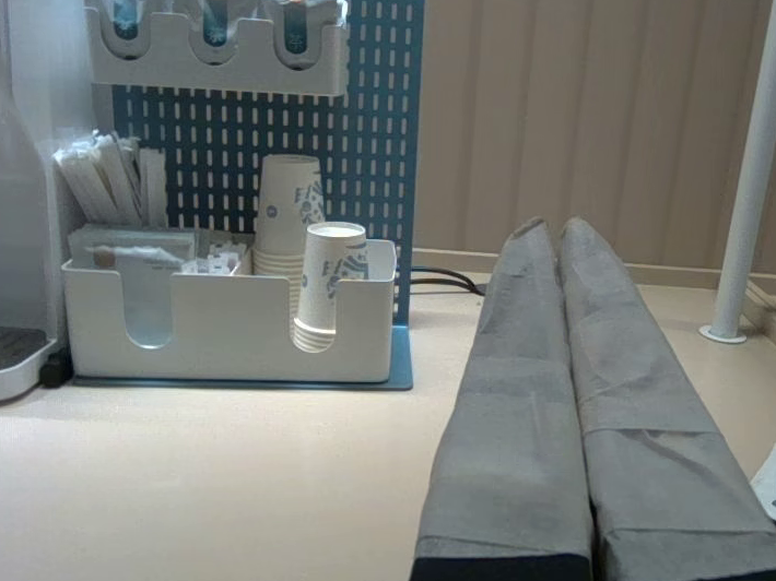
Prompt: What's the actual width across the small cup at (291, 174)?
A: 60 mm
B: 130 mm
C: 594 mm
D: 277 mm
Response: A

Prompt: Actual length of the small cup at (291, 174), please.
A: 190 mm
B: 95 mm
C: 380 mm
D: 759 mm
Response: B

